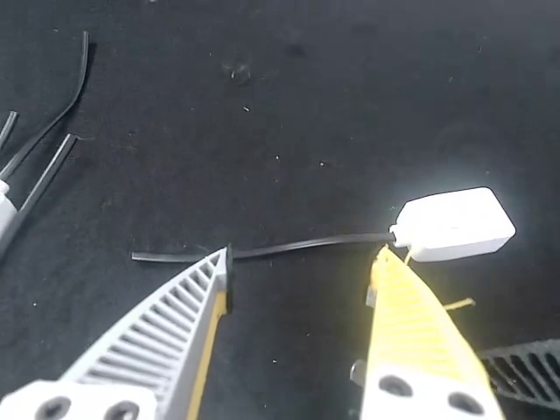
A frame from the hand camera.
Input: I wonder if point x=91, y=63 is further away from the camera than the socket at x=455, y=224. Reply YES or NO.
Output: YES.
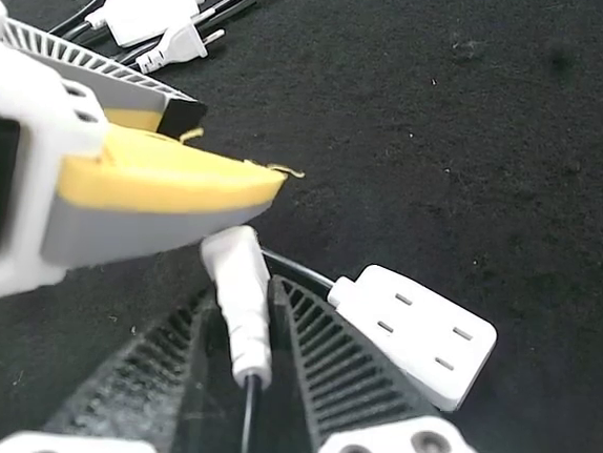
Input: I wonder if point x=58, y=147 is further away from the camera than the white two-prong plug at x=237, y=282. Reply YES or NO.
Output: NO.
